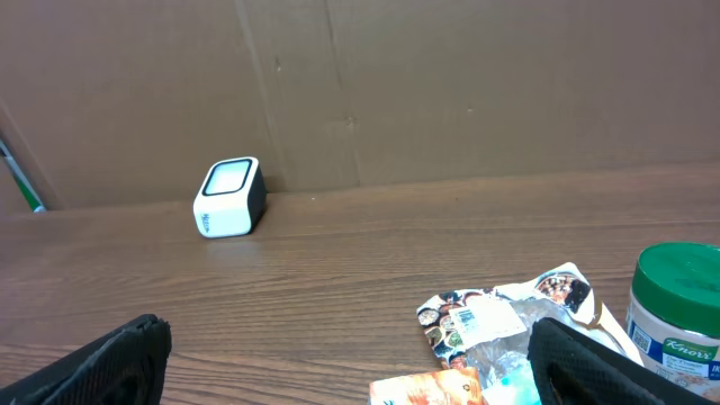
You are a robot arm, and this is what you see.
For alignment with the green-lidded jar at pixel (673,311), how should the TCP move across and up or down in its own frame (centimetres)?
Move 19.2 centimetres to the right and 8.1 centimetres down.
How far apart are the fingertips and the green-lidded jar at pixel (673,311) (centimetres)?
That's about 23.1 centimetres.
